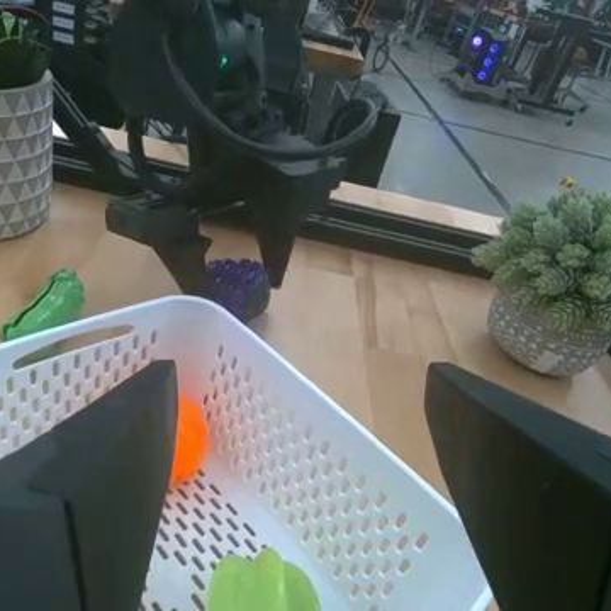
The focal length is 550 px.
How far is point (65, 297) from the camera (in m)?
0.379
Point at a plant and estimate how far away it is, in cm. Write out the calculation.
Position in the image: (586, 269)
Edges: (579, 329), (591, 196)
Span in pixels = sqrt((591 - 579)^2 + (329 - 196)^2) = 134 px
Real span ≈ 10.3 cm
Depth = focal length * real span / span in pixels = 550 * 10.3 / 134 = 42.3 cm
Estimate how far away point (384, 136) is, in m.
2.470
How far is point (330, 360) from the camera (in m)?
0.420
